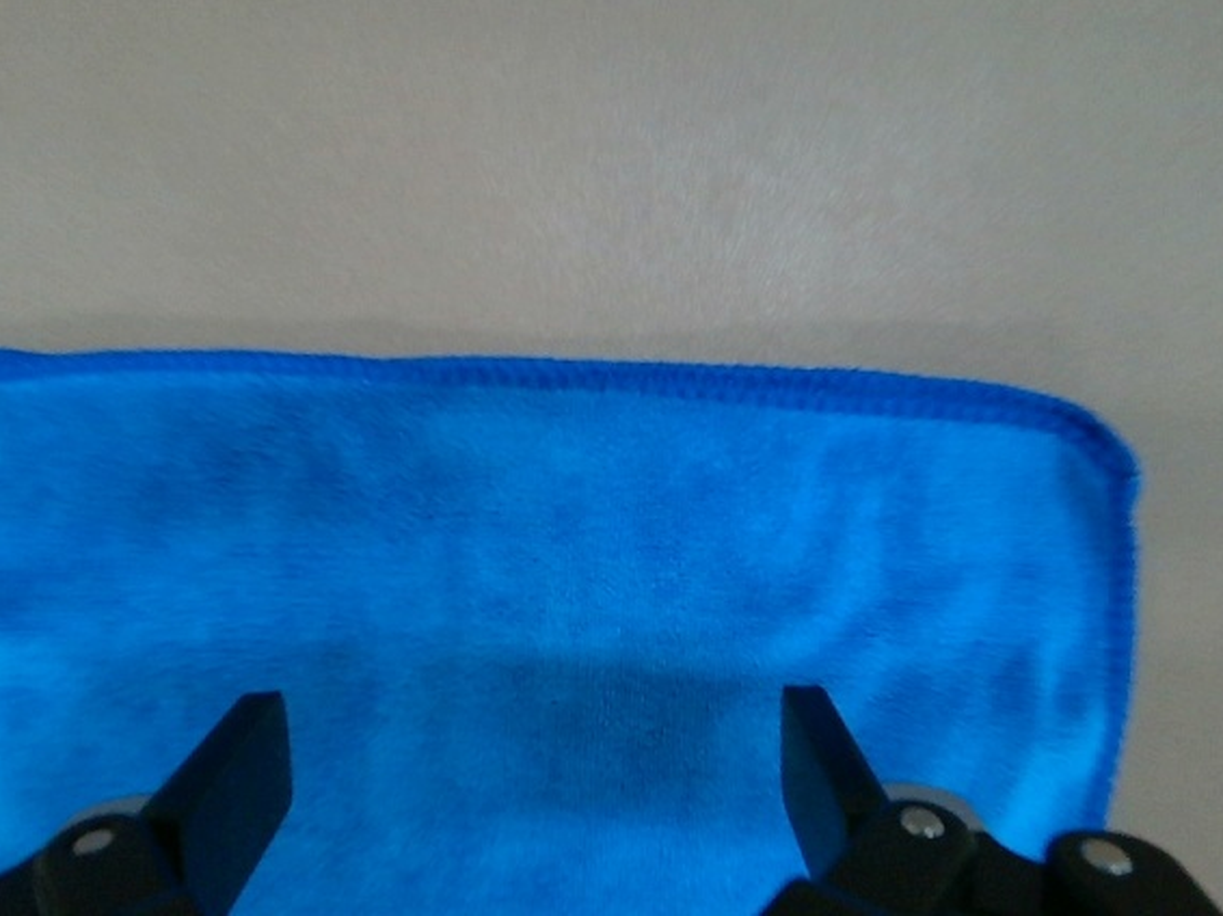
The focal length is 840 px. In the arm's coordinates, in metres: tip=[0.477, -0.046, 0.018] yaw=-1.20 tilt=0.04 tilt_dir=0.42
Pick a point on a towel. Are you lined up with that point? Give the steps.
Towel: at (523, 569)
Going straight down, the gripper lands at: (540, 673)
Error right in the image ≈ -0.003 m
Error up in the image ≈ 0.024 m
Image right, in the arm's axes = (cos(yaw), sin(yaw)) = (cos(-1.20), sin(-1.20)) = (0.362, -0.932)
Image up, in the arm's axes = (-sin(yaw), cos(yaw)) = (0.932, 0.362)
Move = error right · image right + error up · image up = -0.003 · (0.362, -0.932) + 0.024 · (0.932, 0.362) = (0.021, 0.011) m
Target = tip + move = (0.477, -0.046) + (0.021, 0.011) = (0.498, -0.035) m
Length of the move = √(0.021² + 0.011²) = 0.024 m
Lined up (within 0.02 m)? 0.024 ≥ 0.02, so no
